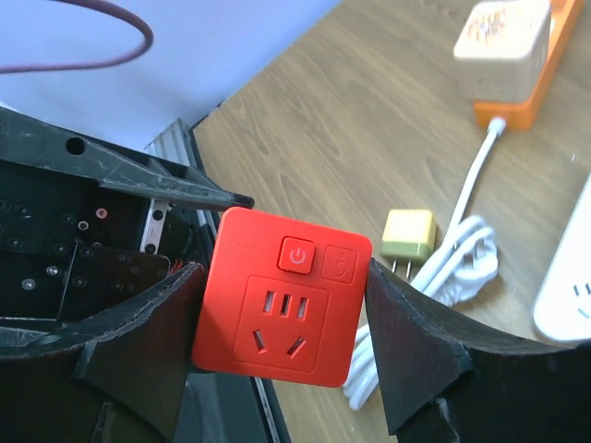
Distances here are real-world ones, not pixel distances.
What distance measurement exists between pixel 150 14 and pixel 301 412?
0.599 metres

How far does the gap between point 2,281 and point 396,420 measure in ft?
0.585

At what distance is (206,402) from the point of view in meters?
0.371

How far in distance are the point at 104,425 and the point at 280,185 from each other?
396 mm

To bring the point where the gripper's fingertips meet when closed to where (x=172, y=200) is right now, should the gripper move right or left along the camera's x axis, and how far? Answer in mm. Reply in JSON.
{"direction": "left", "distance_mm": 50}

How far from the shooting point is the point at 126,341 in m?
0.081

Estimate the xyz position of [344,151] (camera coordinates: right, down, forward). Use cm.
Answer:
(5.6, -8.4, 42.5)

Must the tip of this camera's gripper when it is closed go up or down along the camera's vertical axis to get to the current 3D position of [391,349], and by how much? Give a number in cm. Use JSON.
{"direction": "down", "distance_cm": 1.8}

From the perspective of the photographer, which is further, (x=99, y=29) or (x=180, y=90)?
(x=180, y=90)

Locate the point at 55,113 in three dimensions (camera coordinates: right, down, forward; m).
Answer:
(-0.413, -0.188, 0.617)

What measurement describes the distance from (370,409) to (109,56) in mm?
629

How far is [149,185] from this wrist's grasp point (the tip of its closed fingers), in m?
0.069

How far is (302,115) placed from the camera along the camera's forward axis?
19.38 inches

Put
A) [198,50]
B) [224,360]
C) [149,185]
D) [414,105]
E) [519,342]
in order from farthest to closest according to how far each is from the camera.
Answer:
1. [198,50]
2. [414,105]
3. [149,185]
4. [224,360]
5. [519,342]

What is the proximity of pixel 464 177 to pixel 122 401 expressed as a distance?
0.330m

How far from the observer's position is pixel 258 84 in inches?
22.94

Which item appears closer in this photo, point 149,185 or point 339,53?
point 149,185

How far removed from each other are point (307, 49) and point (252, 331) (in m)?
0.519

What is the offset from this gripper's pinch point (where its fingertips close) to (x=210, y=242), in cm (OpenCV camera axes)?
(-10.6, 0.4, 31.8)

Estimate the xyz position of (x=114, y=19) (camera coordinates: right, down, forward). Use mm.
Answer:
(-280, -314, 553)

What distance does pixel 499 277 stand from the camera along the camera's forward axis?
0.932 ft

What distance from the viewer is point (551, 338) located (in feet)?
0.779

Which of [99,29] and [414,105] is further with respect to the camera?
[99,29]

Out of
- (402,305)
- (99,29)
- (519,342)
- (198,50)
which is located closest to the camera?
(519,342)

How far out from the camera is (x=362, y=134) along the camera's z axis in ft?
1.386

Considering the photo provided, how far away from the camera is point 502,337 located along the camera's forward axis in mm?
74

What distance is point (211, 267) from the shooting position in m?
0.135
